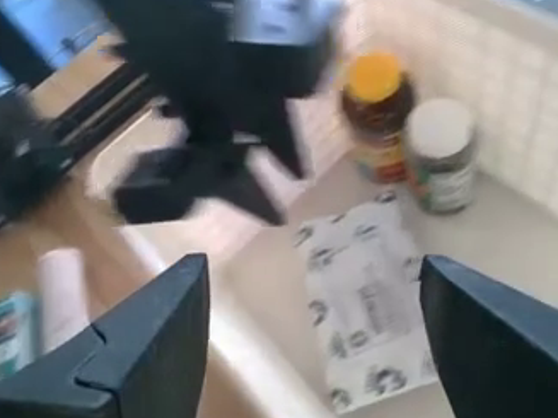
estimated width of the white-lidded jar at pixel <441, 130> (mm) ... 58
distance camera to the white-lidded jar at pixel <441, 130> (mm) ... 462
